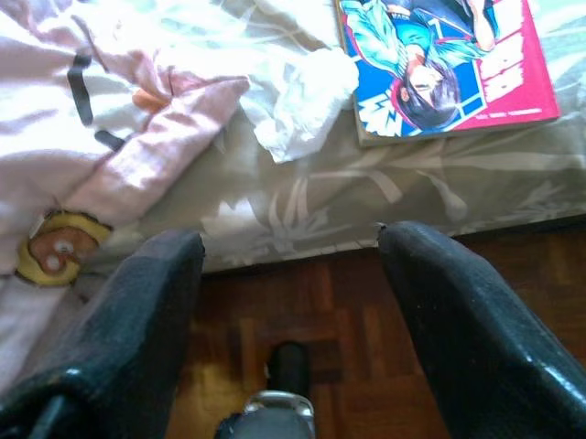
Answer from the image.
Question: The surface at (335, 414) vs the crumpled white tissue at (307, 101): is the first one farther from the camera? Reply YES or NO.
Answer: YES.

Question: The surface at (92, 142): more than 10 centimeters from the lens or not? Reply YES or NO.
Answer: YES.

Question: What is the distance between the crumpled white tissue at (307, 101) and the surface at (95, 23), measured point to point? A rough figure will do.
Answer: That's roughly 6 inches.

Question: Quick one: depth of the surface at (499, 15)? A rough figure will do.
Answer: Roughly 10 inches from the viewpoint.

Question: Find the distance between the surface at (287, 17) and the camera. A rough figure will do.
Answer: Maybe 11 inches.

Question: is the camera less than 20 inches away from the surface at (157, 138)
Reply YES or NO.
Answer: YES.

